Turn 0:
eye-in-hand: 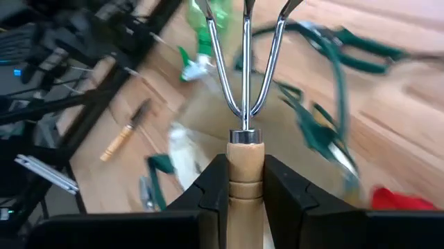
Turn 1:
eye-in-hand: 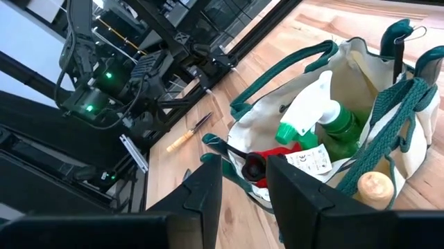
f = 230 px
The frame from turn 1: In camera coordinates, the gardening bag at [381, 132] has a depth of 14.1 cm.
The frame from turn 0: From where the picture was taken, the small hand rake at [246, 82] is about 11.0 cm away.
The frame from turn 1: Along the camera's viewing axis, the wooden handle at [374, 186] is 11.0 cm out.
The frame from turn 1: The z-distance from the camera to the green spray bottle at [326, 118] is 21.9 cm.
